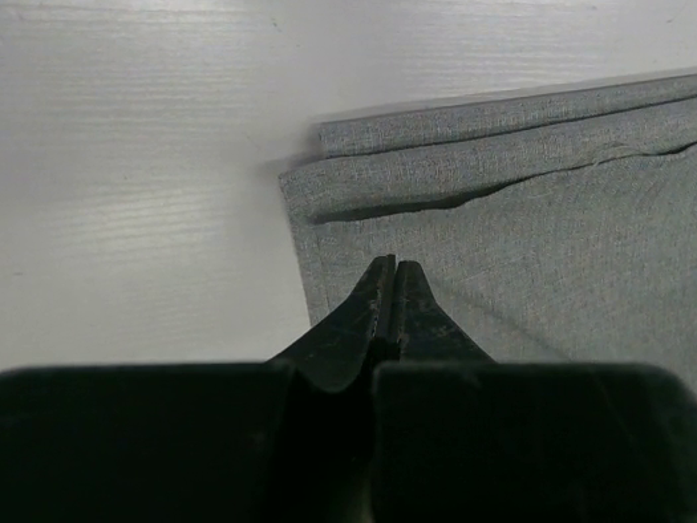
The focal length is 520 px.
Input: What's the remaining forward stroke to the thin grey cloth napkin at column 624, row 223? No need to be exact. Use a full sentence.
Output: Moving straight along its axis, the tool tip reaches the level of the thin grey cloth napkin at column 624, row 223 after 7 cm.
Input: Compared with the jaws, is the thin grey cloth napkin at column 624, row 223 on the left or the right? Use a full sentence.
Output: Horizontally, the thin grey cloth napkin at column 624, row 223 is offset from the gripper to the right.
